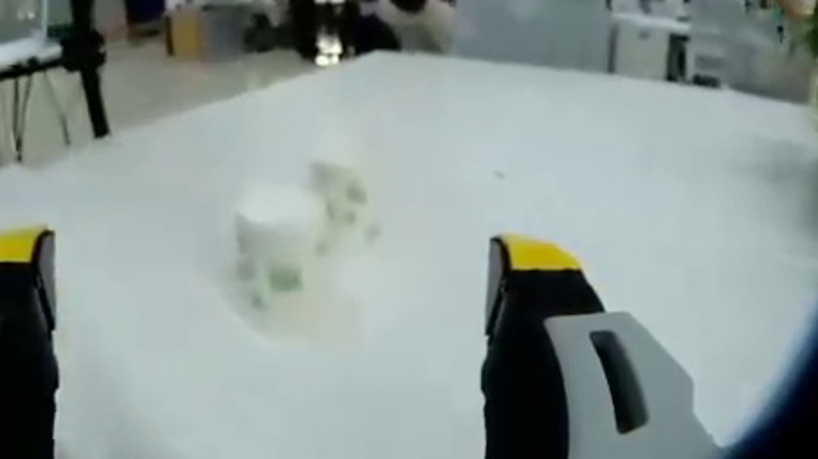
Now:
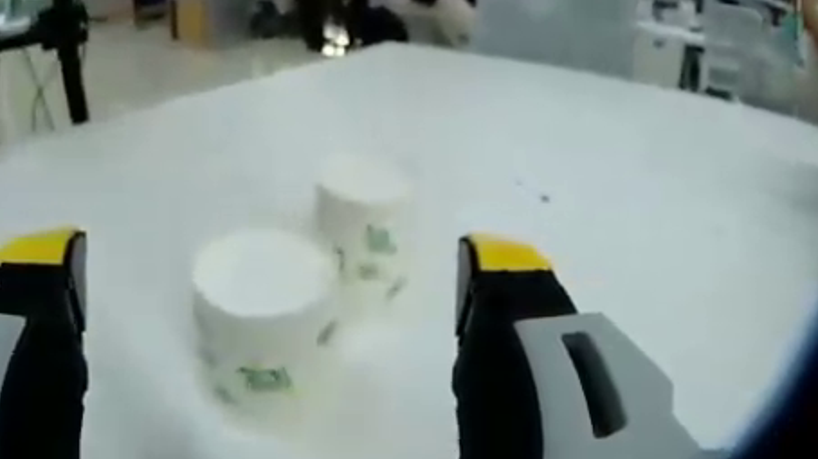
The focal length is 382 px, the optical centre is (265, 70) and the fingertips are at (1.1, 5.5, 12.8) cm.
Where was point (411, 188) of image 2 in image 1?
[399, 183]
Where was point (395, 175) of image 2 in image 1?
[383, 171]
